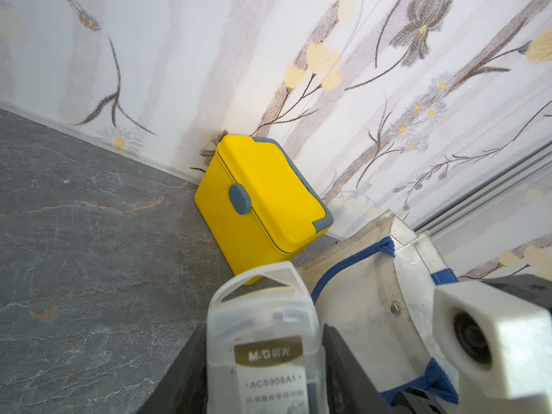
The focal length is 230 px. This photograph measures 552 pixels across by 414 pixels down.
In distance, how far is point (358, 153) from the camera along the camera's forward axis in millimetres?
566

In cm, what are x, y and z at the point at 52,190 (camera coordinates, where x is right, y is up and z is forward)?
(-31.4, 2.2, 31.2)

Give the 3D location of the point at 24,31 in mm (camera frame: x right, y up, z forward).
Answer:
(-355, 231, 309)

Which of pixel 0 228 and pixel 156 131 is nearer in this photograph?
pixel 0 228

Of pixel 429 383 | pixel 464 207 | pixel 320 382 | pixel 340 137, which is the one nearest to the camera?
pixel 320 382

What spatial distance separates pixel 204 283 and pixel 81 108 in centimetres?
35.8

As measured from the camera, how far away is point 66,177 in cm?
33.3

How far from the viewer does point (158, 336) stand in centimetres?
29.3

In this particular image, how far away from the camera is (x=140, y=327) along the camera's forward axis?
0.287 m

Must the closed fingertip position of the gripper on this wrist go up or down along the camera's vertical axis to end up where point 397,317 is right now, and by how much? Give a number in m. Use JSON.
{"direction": "down", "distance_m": 0.062}

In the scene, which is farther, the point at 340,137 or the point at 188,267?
the point at 340,137

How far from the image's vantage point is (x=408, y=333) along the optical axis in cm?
24.1

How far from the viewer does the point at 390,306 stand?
0.267 metres

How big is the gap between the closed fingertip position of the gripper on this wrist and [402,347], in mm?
215

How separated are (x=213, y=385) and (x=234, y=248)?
0.324 m

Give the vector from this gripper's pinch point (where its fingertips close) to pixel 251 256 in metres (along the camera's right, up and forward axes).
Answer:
(-0.035, -0.025, 0.273)

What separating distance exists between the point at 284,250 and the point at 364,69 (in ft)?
1.169

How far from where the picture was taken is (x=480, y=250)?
663 mm

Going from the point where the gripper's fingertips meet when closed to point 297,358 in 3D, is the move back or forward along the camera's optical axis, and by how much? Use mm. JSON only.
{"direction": "back", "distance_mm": 24}

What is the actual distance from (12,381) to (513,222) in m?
0.958

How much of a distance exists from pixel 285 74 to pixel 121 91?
0.288 meters

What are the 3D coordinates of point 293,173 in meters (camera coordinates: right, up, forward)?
(0.031, 0.059, 0.436)

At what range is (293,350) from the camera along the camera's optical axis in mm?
72

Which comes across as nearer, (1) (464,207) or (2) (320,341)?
(2) (320,341)

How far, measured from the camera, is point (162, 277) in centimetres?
33.7

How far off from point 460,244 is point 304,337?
83.1 cm

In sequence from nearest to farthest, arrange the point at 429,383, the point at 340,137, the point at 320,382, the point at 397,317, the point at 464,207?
1. the point at 320,382
2. the point at 429,383
3. the point at 397,317
4. the point at 340,137
5. the point at 464,207
